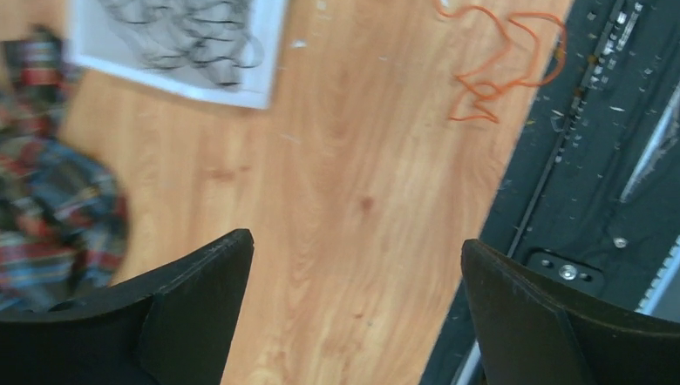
Of the spot at pixel (322, 182) and the spot at pixel (535, 9), the camera is farther from the spot at pixel (322, 182).
Taking depth into account, the spot at pixel (226, 157) and the spot at pixel (544, 16) are thirty-four centimetres apart.
The Euclidean distance from the spot at pixel (433, 146) to the spot at pixel (634, 268) measures twenty-one centimetres.
